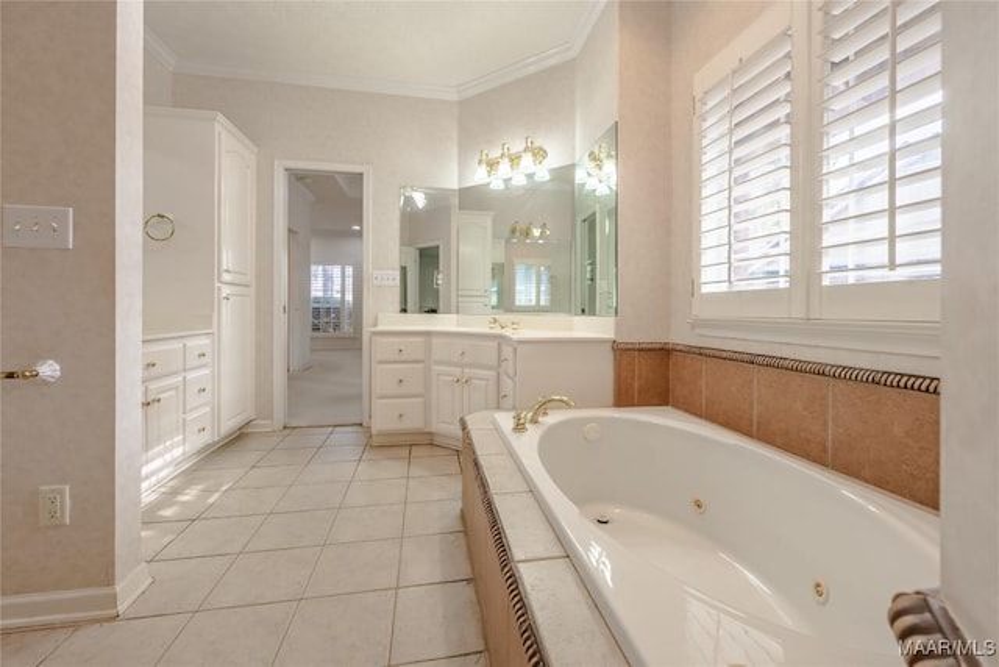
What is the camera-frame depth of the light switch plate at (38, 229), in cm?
122.5
